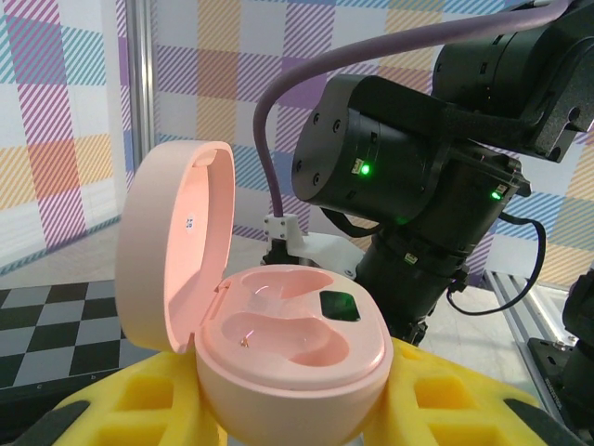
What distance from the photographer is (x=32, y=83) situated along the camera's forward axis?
0.545m

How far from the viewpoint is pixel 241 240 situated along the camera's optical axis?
0.708m

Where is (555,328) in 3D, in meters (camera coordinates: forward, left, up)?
(0.527, -0.386, -0.152)

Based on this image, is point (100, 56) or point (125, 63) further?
point (125, 63)

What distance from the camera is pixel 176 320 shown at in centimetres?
7.5

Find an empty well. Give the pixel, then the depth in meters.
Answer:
(311, 339), 0.074 meters

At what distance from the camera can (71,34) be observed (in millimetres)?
594

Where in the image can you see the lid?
(176, 242)

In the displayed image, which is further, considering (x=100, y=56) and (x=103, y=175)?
(x=103, y=175)

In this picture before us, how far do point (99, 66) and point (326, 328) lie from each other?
756 mm

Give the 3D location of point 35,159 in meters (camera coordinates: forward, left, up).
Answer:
(0.572, 0.406, 0.103)

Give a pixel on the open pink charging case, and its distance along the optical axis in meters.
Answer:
(278, 390), 0.057 meters

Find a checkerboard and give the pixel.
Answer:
(56, 325)

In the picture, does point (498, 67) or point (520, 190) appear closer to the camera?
point (498, 67)

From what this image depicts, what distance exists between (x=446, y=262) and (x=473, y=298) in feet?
1.434

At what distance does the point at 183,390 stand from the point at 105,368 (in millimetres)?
317

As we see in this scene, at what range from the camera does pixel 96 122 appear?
67.9cm

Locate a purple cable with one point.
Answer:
(368, 49)

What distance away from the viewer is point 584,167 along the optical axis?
60.0 centimetres

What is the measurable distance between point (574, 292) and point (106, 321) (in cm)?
48.6

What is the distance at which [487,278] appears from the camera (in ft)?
2.206

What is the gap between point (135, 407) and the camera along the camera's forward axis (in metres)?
0.066
